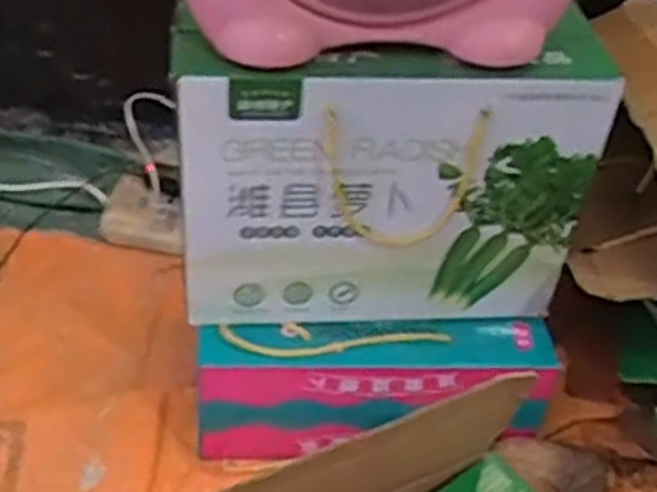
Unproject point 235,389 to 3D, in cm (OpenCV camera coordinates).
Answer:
(-8.6, 13.2, 85.5)

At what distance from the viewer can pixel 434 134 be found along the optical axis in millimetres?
751

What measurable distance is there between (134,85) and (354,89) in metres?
0.532

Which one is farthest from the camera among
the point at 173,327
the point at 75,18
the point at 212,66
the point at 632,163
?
the point at 75,18

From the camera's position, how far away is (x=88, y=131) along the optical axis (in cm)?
121.3

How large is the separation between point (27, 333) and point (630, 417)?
0.664 metres

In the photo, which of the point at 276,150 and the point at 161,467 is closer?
the point at 276,150

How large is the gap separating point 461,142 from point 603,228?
217 millimetres

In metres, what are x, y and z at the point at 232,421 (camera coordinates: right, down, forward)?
(-0.091, 0.165, 0.873)

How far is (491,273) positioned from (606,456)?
0.900 ft

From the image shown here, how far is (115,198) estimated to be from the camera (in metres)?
1.147

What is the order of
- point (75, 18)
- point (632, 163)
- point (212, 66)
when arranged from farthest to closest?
point (75, 18) → point (632, 163) → point (212, 66)

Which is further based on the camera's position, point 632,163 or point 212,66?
point 632,163

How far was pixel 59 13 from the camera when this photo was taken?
1131mm

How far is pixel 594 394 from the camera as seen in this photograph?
1.015 m

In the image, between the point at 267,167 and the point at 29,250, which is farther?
the point at 29,250

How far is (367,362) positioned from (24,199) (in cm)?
55.1

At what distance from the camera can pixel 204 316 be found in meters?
0.861

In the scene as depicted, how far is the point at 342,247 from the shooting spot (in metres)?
0.832

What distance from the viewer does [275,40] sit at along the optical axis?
28.13 inches

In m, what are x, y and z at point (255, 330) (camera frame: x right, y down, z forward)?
(-0.067, 0.079, 0.867)

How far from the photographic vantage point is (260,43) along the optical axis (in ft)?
2.345

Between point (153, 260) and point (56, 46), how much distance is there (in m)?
0.303
